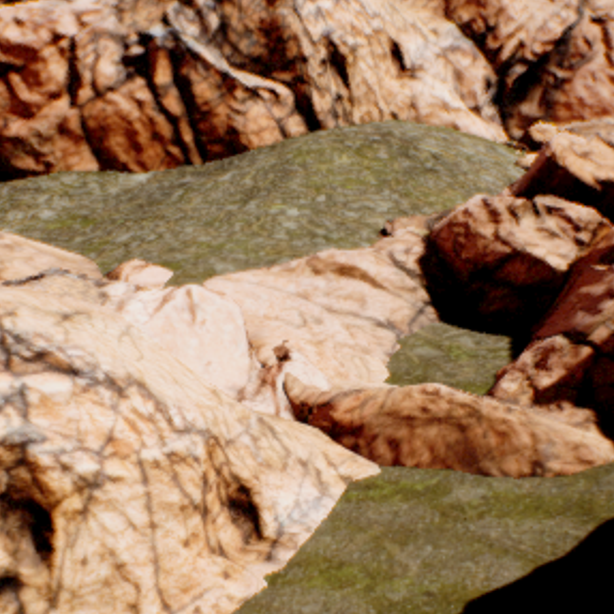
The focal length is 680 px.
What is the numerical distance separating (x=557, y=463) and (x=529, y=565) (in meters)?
3.26

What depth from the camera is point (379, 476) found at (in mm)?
15663

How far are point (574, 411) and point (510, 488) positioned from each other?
3.65 metres

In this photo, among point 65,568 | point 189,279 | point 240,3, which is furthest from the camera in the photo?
point 240,3

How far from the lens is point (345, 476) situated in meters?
15.7

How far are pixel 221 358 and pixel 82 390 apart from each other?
755 centimetres

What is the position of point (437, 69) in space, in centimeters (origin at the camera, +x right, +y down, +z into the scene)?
(1153, -2060, 6260)

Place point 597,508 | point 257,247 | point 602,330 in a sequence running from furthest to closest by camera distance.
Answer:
point 257,247
point 602,330
point 597,508

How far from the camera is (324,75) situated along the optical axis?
5237 cm

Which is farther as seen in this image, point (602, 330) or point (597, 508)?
point (602, 330)

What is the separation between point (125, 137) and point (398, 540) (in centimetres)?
4208

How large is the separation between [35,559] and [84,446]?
1.87 m

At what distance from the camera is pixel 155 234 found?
115 feet

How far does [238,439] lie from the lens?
46.6ft

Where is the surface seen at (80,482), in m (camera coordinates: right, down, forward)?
(-3.60, 2.81, 10.67)

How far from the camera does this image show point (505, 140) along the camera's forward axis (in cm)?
6442

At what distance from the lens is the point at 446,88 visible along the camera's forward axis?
2445 inches

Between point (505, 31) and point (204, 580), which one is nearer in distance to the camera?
point (204, 580)

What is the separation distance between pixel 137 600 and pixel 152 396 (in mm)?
3533

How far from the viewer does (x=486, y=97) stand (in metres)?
65.2

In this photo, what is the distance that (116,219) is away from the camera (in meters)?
39.8

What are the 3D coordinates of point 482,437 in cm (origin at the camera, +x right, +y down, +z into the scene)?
(398, 300, 1527)

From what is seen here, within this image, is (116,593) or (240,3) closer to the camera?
(116,593)
